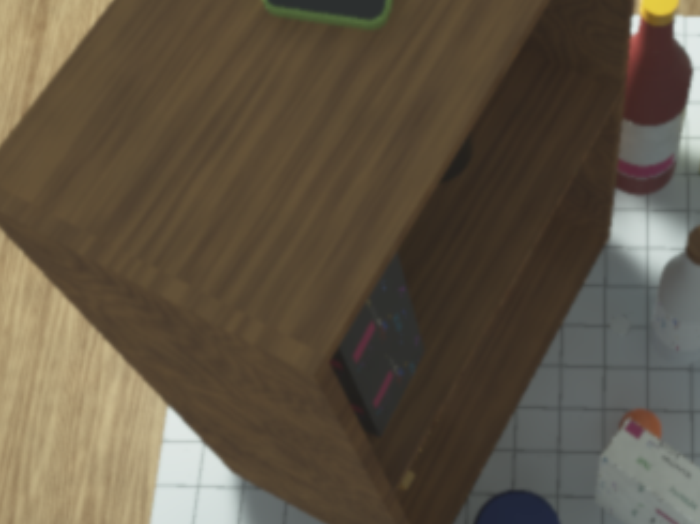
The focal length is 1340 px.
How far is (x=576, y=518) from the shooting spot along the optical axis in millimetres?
1210

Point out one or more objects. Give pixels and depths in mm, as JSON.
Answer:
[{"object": "box", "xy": [656, 490], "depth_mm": 1034}]

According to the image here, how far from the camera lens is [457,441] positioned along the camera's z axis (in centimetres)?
124.1

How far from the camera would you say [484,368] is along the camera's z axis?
1.263 metres

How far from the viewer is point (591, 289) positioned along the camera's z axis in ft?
4.226

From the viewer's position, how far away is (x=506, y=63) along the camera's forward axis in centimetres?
70.0

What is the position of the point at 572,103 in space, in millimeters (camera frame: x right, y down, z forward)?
(171, -122, 1018)

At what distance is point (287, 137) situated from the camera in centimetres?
69.8

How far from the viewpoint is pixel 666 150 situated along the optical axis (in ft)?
4.052

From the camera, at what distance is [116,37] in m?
0.734

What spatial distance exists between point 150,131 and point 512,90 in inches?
15.63

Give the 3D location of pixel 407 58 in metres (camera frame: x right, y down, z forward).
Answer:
(0.030, -0.107, 0.706)
